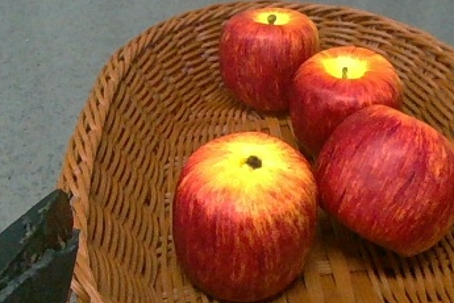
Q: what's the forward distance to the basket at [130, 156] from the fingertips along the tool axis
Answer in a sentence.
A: Along the gripper's pointing direction, the basket at [130, 156] lies ahead of the fingertips by 6.2in.
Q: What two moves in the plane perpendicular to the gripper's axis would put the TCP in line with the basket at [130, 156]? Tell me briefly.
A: Move the gripper 2.7in left and 4.5in down.
